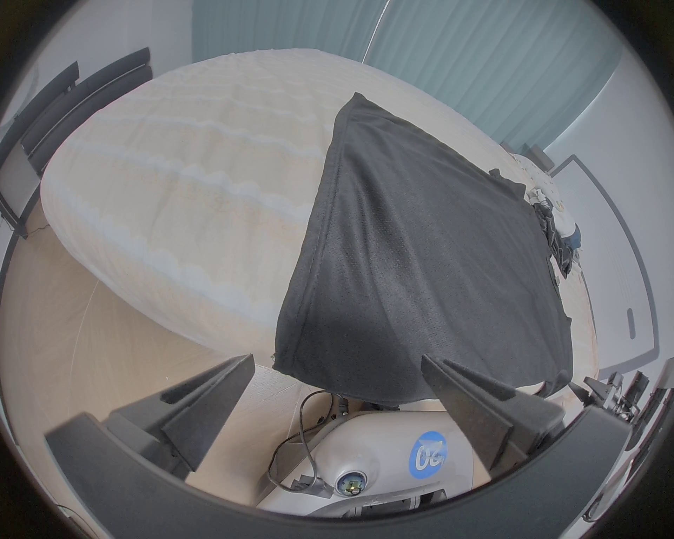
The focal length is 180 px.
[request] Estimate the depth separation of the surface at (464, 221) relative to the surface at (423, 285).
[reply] 5.7 cm
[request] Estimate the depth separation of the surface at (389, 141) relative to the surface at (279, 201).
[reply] 8.2 cm
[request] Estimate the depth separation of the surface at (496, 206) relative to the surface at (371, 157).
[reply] 7.6 cm
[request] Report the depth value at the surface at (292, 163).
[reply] 15.4 cm
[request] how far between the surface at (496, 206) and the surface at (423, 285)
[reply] 29.0 cm
